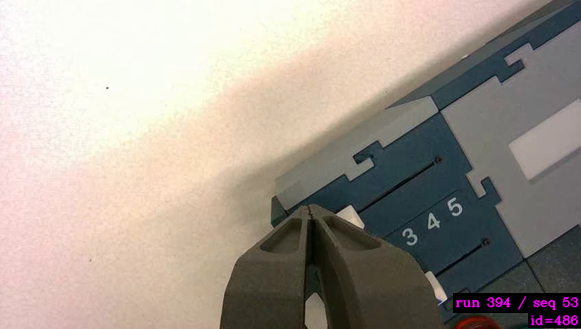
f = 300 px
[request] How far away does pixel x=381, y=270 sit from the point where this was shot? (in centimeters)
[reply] 7.6 centimetres
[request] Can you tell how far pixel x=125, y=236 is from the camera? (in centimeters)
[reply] 24.1 centimetres
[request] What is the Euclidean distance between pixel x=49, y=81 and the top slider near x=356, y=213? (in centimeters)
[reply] 25.3 centimetres
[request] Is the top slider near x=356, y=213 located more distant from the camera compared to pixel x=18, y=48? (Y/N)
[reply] N
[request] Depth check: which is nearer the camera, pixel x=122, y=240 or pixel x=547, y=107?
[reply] pixel x=547, y=107
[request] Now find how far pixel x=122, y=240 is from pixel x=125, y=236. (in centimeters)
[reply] 0.4 centimetres
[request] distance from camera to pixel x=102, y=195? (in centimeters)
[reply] 23.8 centimetres
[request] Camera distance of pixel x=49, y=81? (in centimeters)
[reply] 23.0 centimetres
